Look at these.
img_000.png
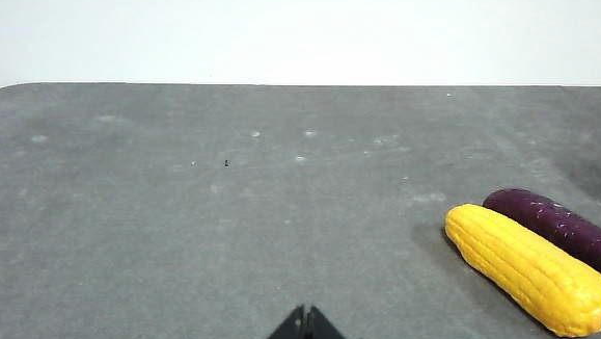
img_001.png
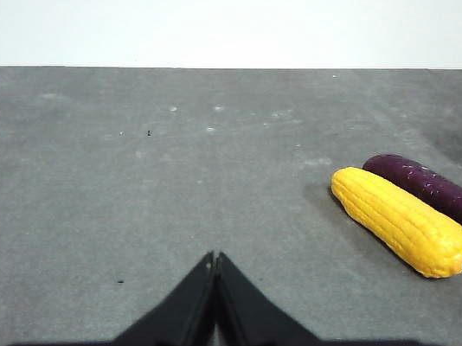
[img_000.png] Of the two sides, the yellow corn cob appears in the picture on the right.
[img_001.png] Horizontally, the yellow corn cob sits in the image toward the right.
